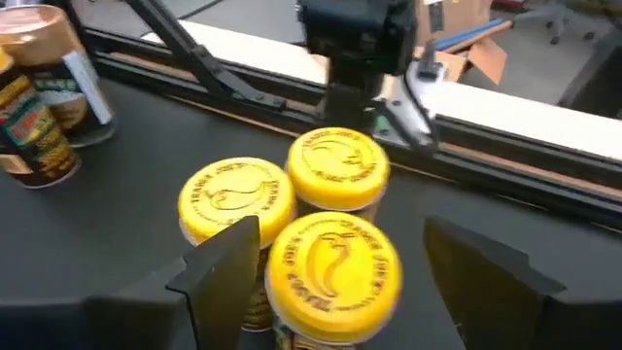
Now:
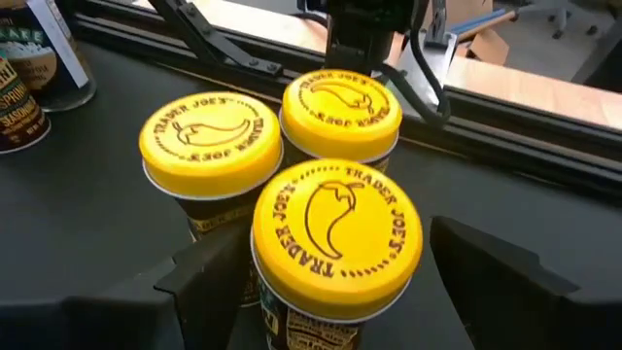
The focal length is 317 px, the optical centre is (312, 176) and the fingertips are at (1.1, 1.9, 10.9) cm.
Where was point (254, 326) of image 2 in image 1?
[266, 340]
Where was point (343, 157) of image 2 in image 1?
[339, 207]
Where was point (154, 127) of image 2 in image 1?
[190, 197]
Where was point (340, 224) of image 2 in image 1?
[336, 268]
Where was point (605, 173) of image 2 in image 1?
[582, 197]
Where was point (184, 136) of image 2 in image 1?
[215, 203]
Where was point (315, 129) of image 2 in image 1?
[315, 185]
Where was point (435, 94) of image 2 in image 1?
[426, 124]
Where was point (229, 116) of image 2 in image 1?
[247, 180]
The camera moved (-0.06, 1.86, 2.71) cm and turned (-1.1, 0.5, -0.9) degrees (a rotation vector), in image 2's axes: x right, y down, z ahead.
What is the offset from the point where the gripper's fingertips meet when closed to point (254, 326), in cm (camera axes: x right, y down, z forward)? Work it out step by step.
In image 1: (266, 340)
Lens distortion: small
With the camera's turn undone = (266, 340) rotated by (1.1, -0.5, 0.9) degrees = (261, 332)
Parallax in x = 261 - 254 = 7 px, too small to triangulate
Estimated depth ~ 16.8 cm
Right of the camera = (x - centre x) * depth / focal length = (254 - 312) * 16.8 / 317 = -3.1 cm
Down from the camera = (y - centre y) * depth / focal length = (326 - 176) * 16.8 / 317 = 7.9 cm
Offset = (right, down, depth) - fingertips = (-3.1, 7.9, 16.8) - (1.1, 1.9, 10.9) = (-4.2, 6.0, 5.9) cm
Between the fingers? no
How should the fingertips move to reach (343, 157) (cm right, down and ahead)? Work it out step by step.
In image 1: (339, 207)
Lens distortion: small
With the camera's turn undone = (339, 207) rotated by (1.1, -0.5, 0.9) degrees = (336, 201)
Parallax in y = 201 - 157 = 44 px
Pixels from centre = 201 - 176 = 25 px
Depth = (focal length * move down - pixels from centre * move ahead) / parallax = (317 * 1.86 - 25 * 2.71) / 44 = (589.62 - 67.75) / 44 = 521.87 / 44 = 11.9 cm
Right of the camera = (x - centre x) * depth / focal length = (343 - 312) * 11.9 / 317 = 1.2 cm
Down from the camera = (y - centre y) * depth / focal length = (157 - 176) * 11.9 / 317 = -0.7 cm
Offset = (right, down, depth) - fingertips = (1.2, -0.7, 11.9) - (1.1, 1.9, 10.9) = (0.1, -2.6, 1.0) cm
Between the fingers? no
